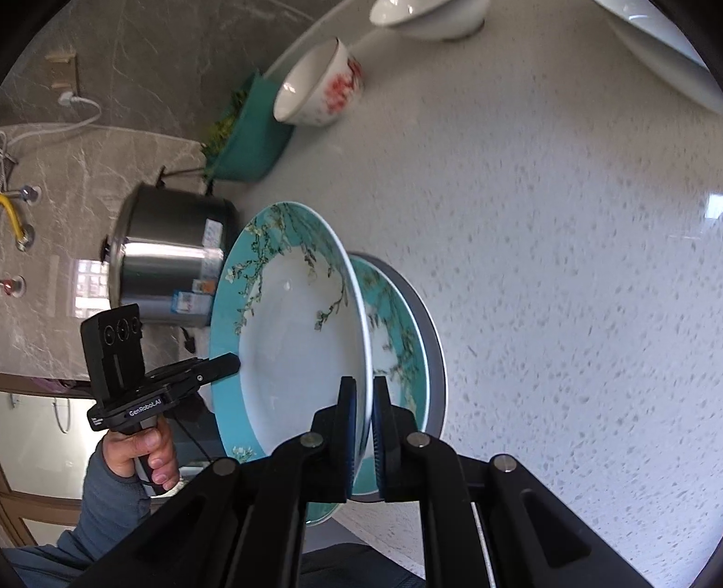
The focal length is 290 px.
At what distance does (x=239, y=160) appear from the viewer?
342 millimetres

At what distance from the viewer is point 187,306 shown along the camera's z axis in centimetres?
38.7

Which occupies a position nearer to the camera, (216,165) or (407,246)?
(407,246)

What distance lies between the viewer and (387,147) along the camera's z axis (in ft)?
0.753

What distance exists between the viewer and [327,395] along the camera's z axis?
0.146m

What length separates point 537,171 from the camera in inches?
5.43

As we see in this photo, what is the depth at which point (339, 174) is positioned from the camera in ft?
0.899

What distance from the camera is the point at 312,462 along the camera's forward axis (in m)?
0.068

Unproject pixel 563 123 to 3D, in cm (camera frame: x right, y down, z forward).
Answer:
(12.8, -11.1, 12.1)

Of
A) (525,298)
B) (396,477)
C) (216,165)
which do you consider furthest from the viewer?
(216,165)

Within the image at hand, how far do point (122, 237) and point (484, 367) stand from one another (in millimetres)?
434

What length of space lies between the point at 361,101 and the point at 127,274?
0.373 m

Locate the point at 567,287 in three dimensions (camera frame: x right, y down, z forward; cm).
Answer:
(11.2, -0.6, 12.5)

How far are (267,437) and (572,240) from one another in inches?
9.40

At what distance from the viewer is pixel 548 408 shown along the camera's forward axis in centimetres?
12.3

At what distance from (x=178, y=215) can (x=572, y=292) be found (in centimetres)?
45.9

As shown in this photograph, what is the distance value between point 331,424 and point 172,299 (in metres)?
0.396

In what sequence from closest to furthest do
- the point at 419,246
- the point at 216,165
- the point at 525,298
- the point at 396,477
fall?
the point at 396,477 < the point at 525,298 < the point at 419,246 < the point at 216,165

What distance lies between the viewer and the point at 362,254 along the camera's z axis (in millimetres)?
234

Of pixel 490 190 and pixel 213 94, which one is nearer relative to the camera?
pixel 490 190

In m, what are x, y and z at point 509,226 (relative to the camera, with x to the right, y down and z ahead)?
(0.090, -0.042, 0.153)

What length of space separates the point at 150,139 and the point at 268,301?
2.090ft

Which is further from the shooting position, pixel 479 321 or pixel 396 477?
pixel 479 321
